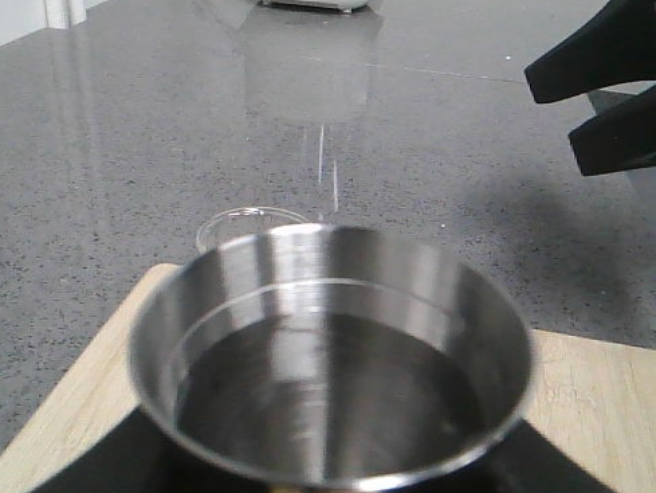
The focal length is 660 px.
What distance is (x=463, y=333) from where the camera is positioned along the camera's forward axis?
10.4 cm

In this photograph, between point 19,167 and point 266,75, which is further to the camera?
point 266,75

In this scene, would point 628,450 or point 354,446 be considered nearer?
point 354,446

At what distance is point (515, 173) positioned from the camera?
518 millimetres

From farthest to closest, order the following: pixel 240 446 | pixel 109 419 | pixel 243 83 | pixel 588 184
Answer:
1. pixel 243 83
2. pixel 588 184
3. pixel 109 419
4. pixel 240 446

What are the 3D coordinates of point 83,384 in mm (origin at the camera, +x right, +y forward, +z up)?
(-100, 277, -56)

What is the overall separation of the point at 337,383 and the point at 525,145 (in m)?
0.500

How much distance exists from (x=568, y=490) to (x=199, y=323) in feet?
0.180

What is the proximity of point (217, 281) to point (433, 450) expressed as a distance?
0.042m

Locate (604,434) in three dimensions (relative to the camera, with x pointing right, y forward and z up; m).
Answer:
(0.110, 0.273, -0.074)

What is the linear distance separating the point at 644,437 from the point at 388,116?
15.50 inches

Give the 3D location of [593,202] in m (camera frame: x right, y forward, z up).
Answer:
(0.194, 0.486, 0.033)

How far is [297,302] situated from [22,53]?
704 mm

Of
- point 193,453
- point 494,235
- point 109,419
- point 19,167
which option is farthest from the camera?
point 19,167

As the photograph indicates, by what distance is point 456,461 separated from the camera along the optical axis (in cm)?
6.8

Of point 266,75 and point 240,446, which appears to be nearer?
point 240,446

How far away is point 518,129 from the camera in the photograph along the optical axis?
0.598 meters

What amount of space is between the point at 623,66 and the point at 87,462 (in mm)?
338

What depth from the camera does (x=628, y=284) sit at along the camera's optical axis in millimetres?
398

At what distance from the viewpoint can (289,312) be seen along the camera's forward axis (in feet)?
0.349

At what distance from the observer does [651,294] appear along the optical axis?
39.0cm

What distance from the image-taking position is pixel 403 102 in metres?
0.641

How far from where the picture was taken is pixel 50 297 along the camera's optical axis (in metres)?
0.353
